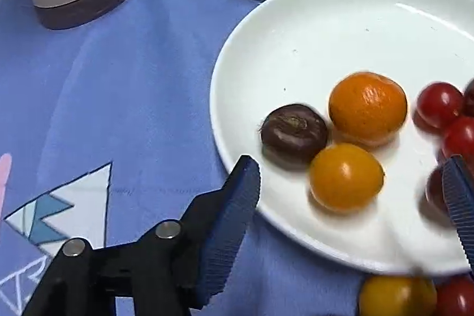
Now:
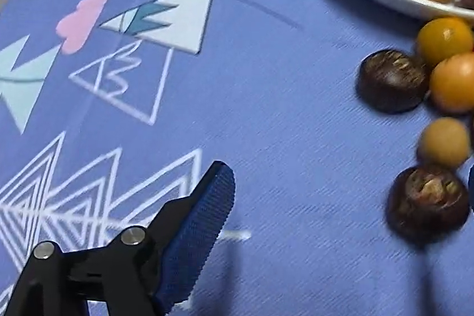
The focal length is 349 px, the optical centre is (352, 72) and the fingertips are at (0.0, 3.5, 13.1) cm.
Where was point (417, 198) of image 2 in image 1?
out of view
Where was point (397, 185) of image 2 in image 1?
out of view
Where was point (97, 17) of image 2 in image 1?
[1, 204]
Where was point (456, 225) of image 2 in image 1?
out of view
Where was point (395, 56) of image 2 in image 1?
out of view
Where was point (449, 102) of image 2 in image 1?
out of view
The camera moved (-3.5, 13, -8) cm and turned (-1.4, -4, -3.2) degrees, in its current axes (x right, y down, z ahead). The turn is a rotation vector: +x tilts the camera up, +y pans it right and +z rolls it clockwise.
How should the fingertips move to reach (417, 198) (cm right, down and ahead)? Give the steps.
Same point in image 1: out of view, so can't triangulate
Depth ~ 15.2 cm
Right of the camera ~ 3.0 cm
Down from the camera ~ 5.9 cm
Offset = (right, down, depth) - fingertips = (3.0, 5.9, 15.2) - (0.0, 3.5, 13.1) = (3.0, 2.4, 2.1) cm
Would the fingertips close on that exact spot? no
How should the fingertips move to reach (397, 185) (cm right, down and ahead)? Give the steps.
Same point in image 1: out of view, so can't triangulate
Depth ~ 16.0 cm
Right of the camera ~ 2.2 cm
Down from the camera ~ 5.4 cm
Offset = (right, down, depth) - fingertips = (2.2, 5.4, 16.0) - (0.0, 3.5, 13.1) = (2.2, 1.9, 2.9) cm
Would the fingertips close on that exact spot? no
